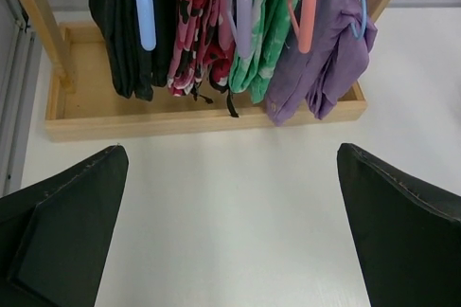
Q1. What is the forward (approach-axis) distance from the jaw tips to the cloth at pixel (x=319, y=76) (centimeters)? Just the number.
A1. 27.8

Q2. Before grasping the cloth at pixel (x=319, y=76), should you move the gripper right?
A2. yes

